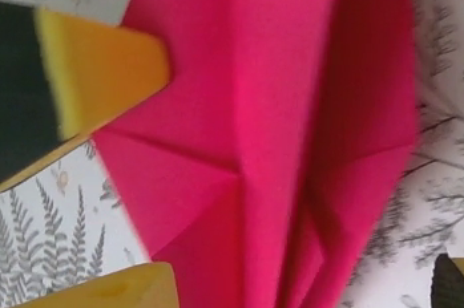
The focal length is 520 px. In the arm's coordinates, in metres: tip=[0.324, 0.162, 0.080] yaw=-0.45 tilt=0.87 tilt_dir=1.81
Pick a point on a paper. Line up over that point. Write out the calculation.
Paper: at (254, 173)
Going straight down, the gripper lands at: (449, 246)
Gap right in the picture ≈ -0.050 m
Gap up in the picture ≈ 0.021 m
Picture right, in the arm's axes = (cos(yaw), sin(yaw)) = (cos(-0.45), sin(-0.45)) = (0.900, -0.435)
Picture up, in the arm's axes = (-sin(yaw), cos(yaw)) = (0.435, 0.900)
Move = gap right * picture right + gap up * picture up = -0.050 * (0.900, -0.435) + 0.021 * (0.435, 0.900) = (-0.036, 0.041) m
New position = tip + move = (0.324, 0.162) + (-0.036, 0.041) = (0.288, 0.203) m
Length of the move = sqrt((-0.036)^2 + 0.041^2) = 0.055 m
Lined up before the move (within 0.02 m)? 0.055 >= 0.02, so no
